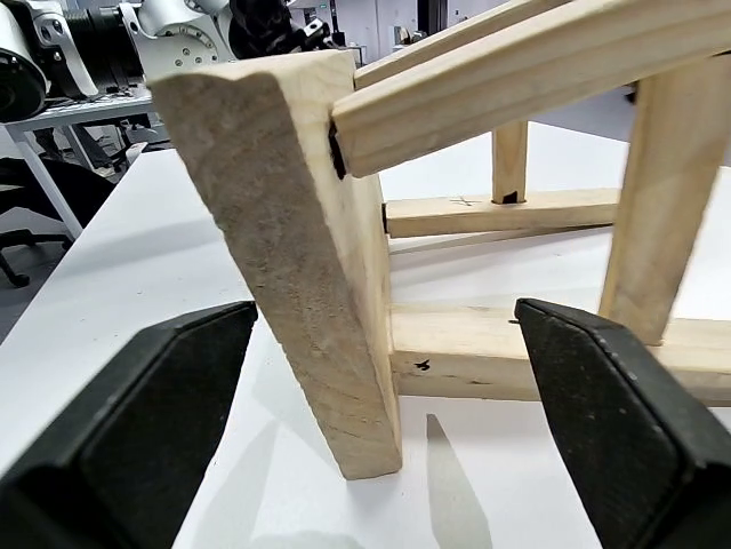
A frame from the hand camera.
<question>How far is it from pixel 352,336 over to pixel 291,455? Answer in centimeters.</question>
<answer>Somewhere around 8.8 centimeters.</answer>
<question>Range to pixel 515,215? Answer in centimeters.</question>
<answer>About 28.3 centimeters from the camera.</answer>
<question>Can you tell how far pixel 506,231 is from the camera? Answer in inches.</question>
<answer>I'd say 12.0 inches.</answer>
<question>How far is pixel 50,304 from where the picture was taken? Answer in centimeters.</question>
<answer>Depth: 26.6 centimeters.</answer>
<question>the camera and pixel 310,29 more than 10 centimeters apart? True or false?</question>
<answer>true</answer>
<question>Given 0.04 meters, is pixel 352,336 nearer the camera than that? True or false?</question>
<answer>false</answer>
